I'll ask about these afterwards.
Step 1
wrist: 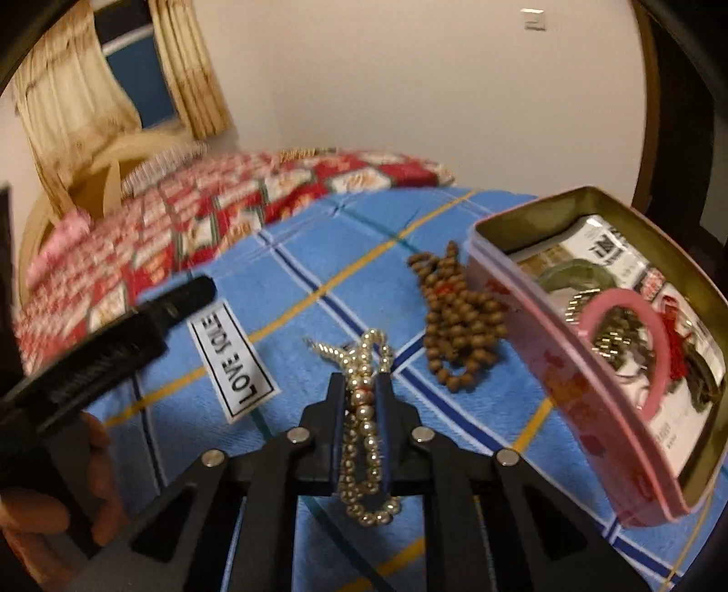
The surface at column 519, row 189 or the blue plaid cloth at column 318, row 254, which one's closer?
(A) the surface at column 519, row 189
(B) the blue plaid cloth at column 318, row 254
B
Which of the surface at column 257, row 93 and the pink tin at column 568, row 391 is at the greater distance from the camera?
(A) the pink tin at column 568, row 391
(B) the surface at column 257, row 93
B
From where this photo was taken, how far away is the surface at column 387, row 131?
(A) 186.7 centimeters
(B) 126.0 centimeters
B
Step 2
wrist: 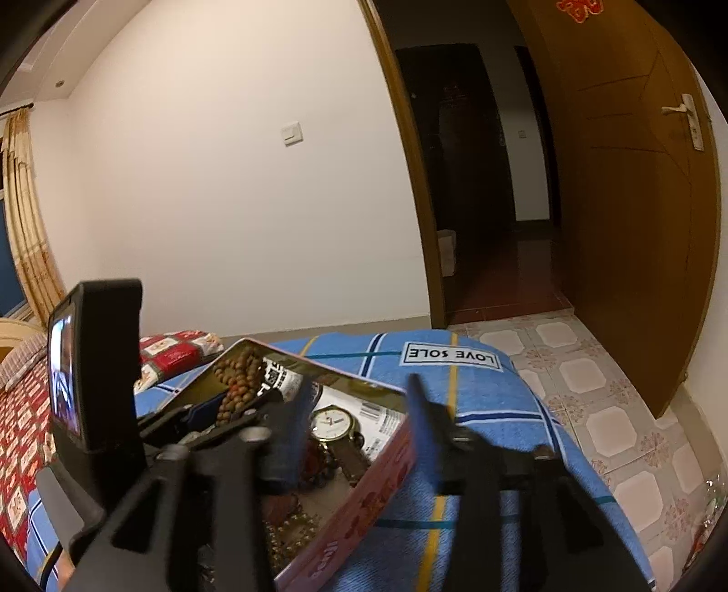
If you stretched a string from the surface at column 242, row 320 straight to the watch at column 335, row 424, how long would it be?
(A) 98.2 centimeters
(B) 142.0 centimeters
B
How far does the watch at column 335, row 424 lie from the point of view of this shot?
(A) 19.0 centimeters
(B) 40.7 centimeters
A
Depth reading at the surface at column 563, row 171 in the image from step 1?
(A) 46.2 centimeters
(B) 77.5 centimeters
B
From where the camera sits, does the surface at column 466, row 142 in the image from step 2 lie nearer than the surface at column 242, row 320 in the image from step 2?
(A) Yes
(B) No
B
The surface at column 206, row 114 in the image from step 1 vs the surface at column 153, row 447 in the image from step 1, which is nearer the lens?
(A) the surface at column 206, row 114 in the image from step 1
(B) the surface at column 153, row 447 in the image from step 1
B
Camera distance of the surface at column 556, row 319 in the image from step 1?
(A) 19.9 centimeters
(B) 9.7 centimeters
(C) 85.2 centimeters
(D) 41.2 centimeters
B
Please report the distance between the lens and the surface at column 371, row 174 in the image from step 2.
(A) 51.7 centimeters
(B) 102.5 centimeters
B
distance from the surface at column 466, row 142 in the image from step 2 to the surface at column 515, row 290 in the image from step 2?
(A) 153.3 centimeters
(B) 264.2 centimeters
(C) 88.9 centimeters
A
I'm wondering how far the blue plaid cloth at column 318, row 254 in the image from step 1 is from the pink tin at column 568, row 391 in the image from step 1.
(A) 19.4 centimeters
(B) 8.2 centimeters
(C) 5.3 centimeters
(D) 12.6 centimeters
A
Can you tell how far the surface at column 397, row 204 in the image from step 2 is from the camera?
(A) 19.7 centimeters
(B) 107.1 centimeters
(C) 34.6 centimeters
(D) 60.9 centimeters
B
